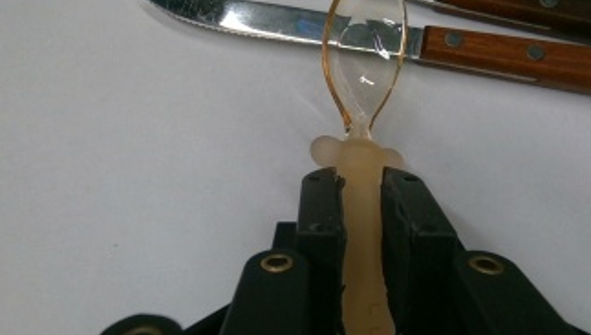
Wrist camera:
How far from the spot at pixel (68, 193) is the knife at (454, 48) in centimetres? Answer: Roughly 13 centimetres in a straight line.
How far from the spot at pixel (145, 324) is the spot at pixel (167, 112) in centimetres? Answer: Roughly 9 centimetres in a straight line.
How far from the spot at pixel (299, 321) is the spot at pixel (130, 134) in centimetres? Answer: Roughly 10 centimetres in a straight line.
How far from the spot at pixel (251, 57) is the spot at pixel (81, 88) in centimetres? Answer: Roughly 6 centimetres in a straight line.
Please tell me the depth of the knife at (454, 48) as seen from the camera. Answer in centimetres. Answer: Approximately 13 centimetres.
